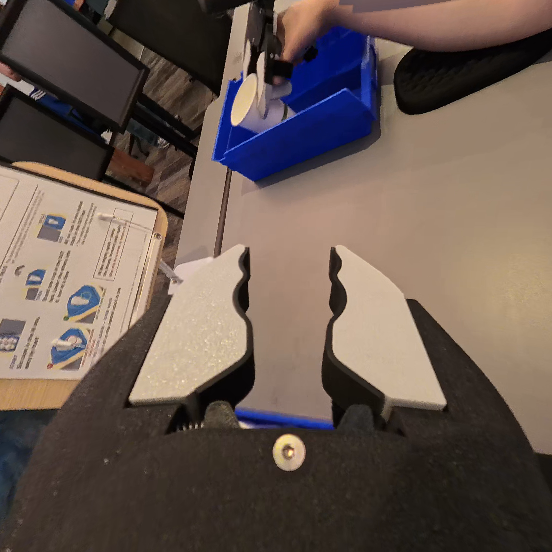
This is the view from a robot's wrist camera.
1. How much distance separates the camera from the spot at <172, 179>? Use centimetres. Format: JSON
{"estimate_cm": 269.5}
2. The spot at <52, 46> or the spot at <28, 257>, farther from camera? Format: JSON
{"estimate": "spot at <52, 46>"}
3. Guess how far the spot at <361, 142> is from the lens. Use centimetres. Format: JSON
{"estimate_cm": 42.4}
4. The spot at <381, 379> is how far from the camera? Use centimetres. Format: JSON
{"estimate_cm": 6.7}
